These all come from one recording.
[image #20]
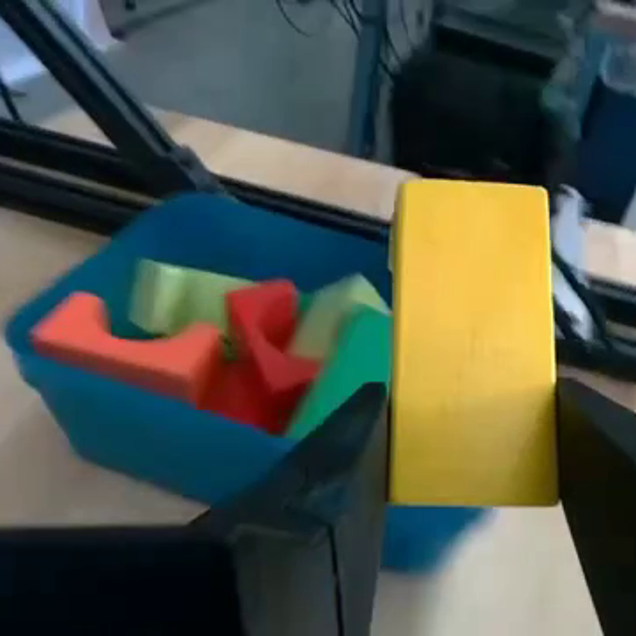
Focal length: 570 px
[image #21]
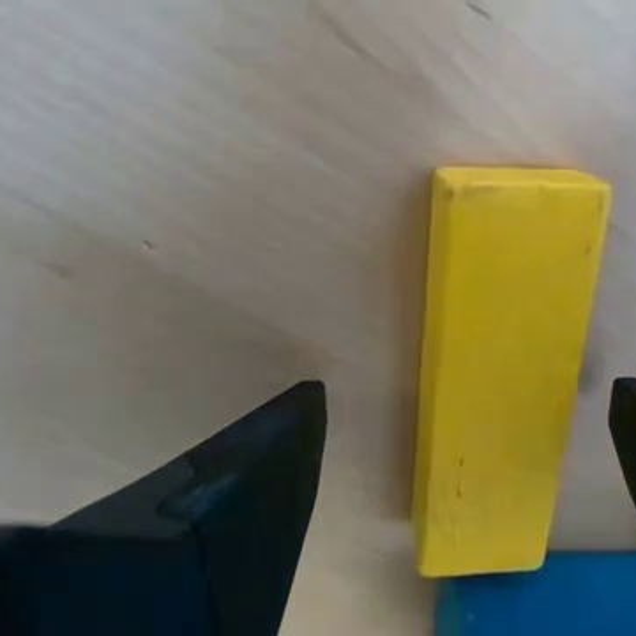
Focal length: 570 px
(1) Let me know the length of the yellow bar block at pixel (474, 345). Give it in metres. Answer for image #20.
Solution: It measures roughly 0.06 m.
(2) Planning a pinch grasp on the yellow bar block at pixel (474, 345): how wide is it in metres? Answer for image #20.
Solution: Maybe 0.03 m.
